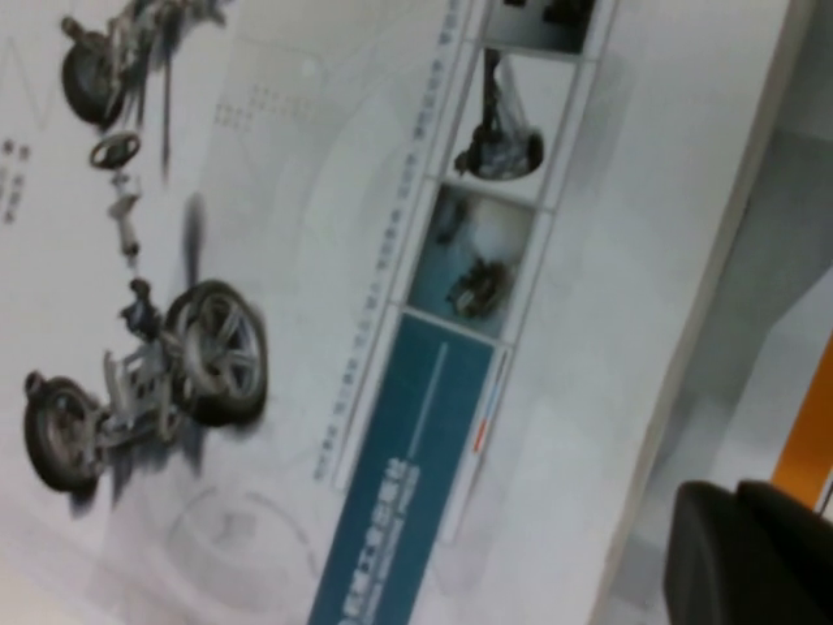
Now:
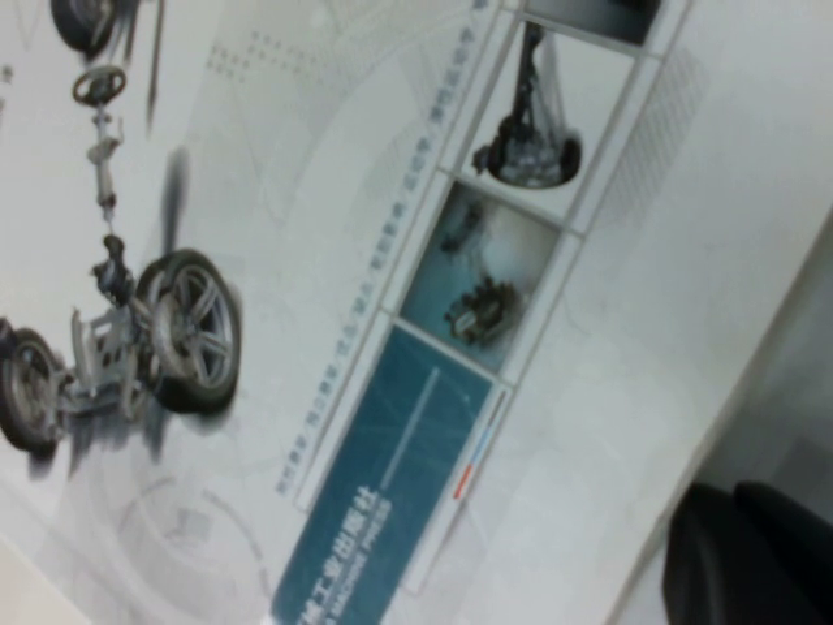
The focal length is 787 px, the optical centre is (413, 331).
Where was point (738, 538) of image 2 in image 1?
on the gripper
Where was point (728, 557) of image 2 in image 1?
on the gripper
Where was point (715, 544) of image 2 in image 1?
on the gripper
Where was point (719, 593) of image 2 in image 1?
on the gripper
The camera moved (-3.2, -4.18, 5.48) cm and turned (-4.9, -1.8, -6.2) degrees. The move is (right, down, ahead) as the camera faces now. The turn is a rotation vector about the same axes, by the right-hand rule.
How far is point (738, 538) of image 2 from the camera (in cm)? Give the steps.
In image 1: it moves with the camera, so can't triangulate
Depth ~ 9.6 cm
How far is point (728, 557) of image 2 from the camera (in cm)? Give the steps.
In image 1: it moves with the camera, so can't triangulate
Depth ~ 9.2 cm
